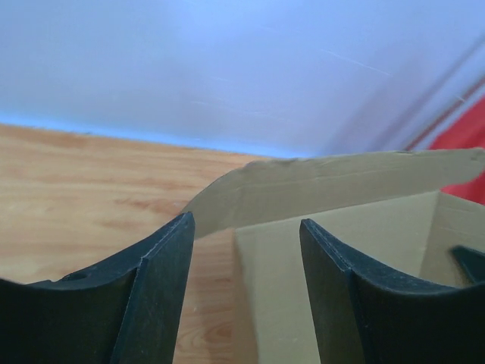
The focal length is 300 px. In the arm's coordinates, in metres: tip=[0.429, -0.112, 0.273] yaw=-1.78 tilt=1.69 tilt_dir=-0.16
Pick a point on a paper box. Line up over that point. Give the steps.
Paper box: at (413, 227)
Spot straight below the gripper: below the image
Gap right in the image ≈ 0.201 m
Gap up in the image ≈ 0.098 m
Image right, in the arm's axes = (cos(yaw), sin(yaw)) = (cos(-1.78), sin(-1.78)) = (-0.208, -0.978)
Image up, in the arm's axes = (-sin(yaw), cos(yaw)) = (0.978, -0.208)
Move = gap right × image right + gap up × image up = 0.201 × (-0.208, -0.978) + 0.098 × (0.978, -0.208) = (0.054, -0.217) m
Goal = tip + move = (0.429, -0.112) + (0.054, -0.217) = (0.483, -0.329) m
Length of the move = √(0.054² + (-0.217)²) = 0.224 m
Lined up to begin with (within 0.02 m)? 0.224 ≥ 0.02, so no
